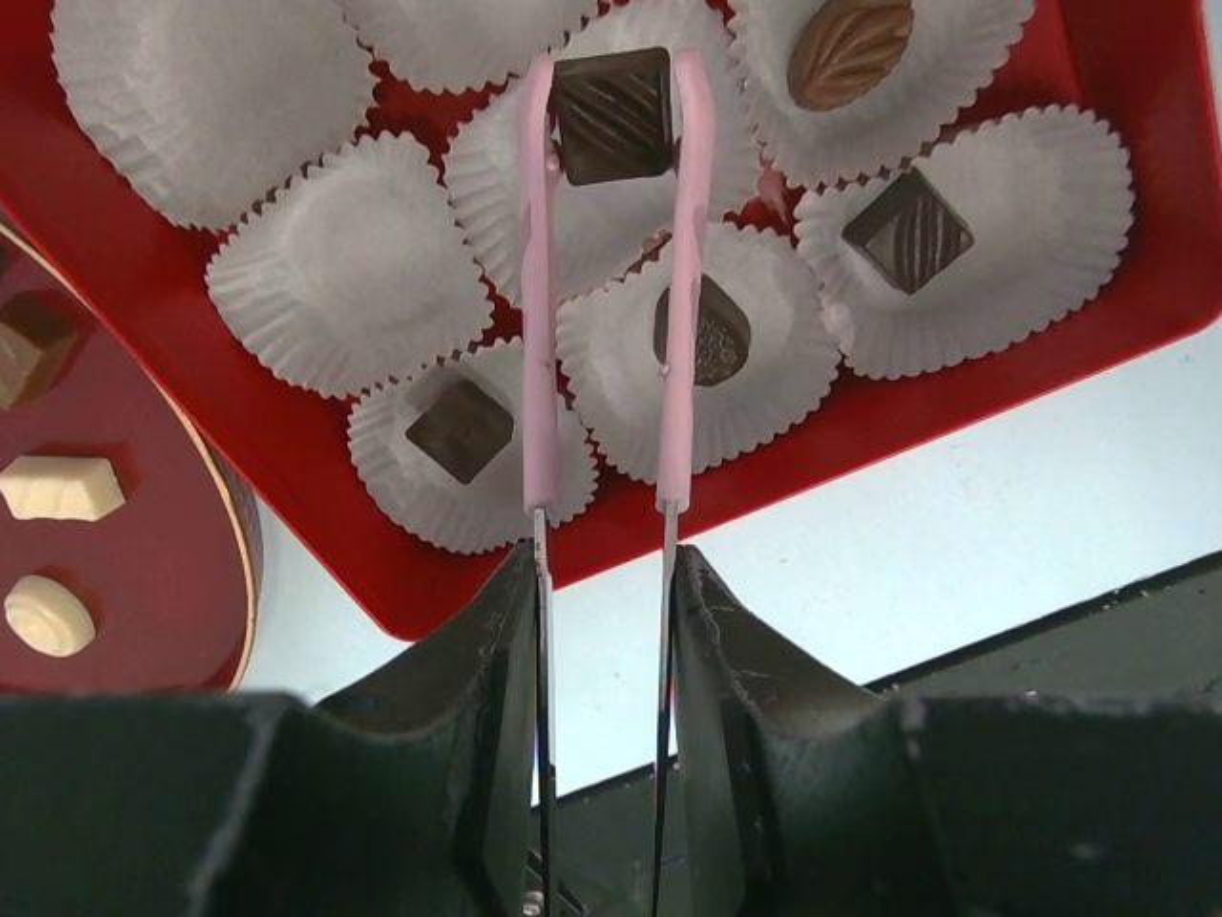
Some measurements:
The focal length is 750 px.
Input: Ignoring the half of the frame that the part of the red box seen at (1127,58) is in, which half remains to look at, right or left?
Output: left
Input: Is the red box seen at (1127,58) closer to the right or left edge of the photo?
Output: right
